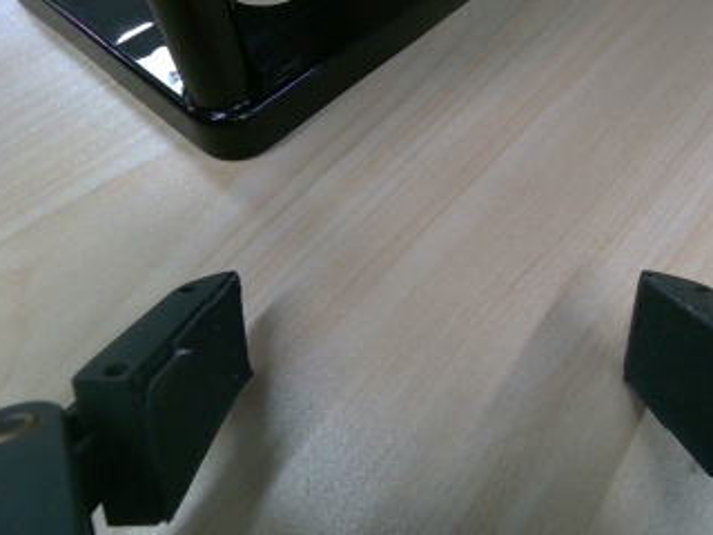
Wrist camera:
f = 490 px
* **the point at (137,288) observed depth:** 11.5 centimeters
* **real distance the point at (698,139) to the point at (123,362):** 14.8 centimeters
* **camera range to the point at (691,43):** 14.6 centimeters
* **camera-to-point at (165,134) distance:** 13.7 centimeters
* **camera-to-point at (123,362) distance:** 6.5 centimeters
